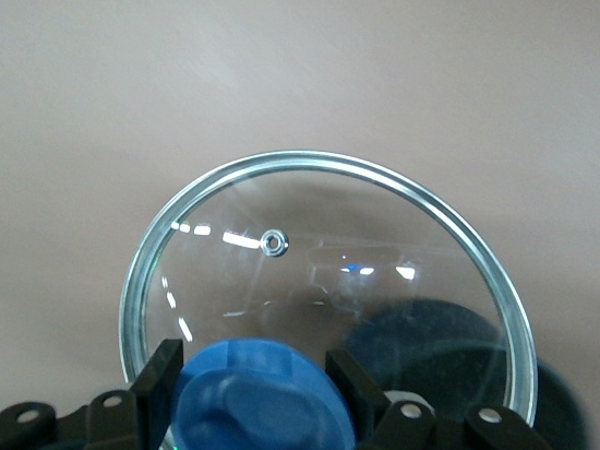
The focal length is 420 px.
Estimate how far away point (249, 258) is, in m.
0.33
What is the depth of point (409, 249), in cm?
31.9
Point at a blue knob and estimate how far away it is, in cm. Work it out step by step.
Position in the image: (262, 399)
Opposite edges: (175, 398), (342, 398)
Size in pixels = 342 - 175 = 167 px
Real size: about 5.2 cm
Distance = focal length * real size / size in pixels = 420 * 5.2 / 167 = 13.1 cm
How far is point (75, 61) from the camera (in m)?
0.30
